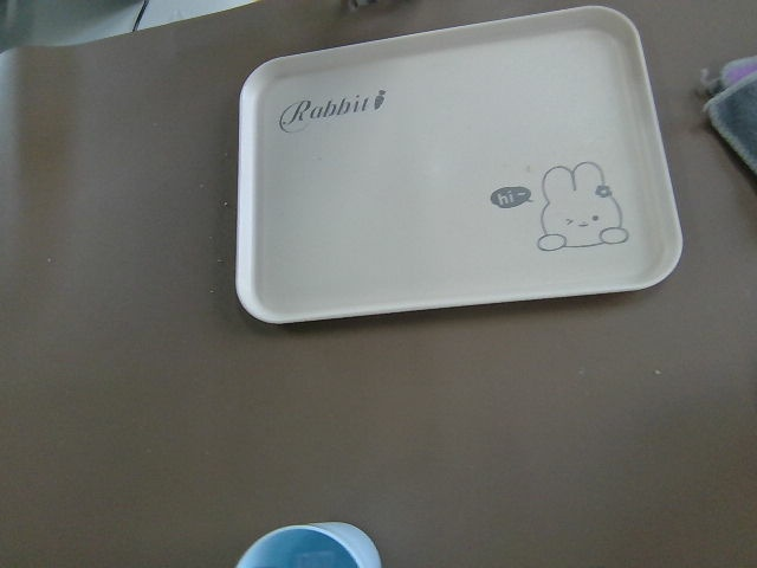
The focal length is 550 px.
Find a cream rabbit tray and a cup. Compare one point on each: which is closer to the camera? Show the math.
Cream rabbit tray: at (471, 165), depth ≈ 40.7 cm
Cup: at (319, 544), depth ≈ 34.5 cm
Depths: 34.5 < 40.7
Answer: cup
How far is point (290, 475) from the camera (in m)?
0.371
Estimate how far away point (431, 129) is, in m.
0.420
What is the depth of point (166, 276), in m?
0.426
